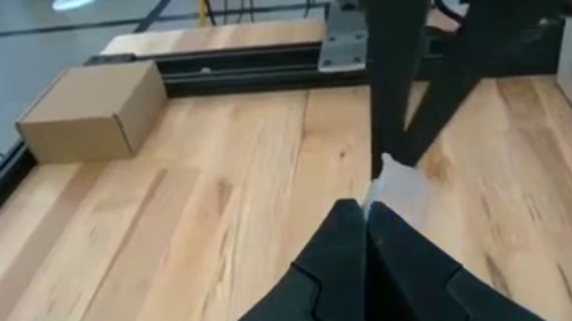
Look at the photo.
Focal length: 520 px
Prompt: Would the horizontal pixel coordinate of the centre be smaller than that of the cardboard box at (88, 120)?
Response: No.

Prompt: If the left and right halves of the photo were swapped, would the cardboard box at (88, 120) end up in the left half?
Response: No.

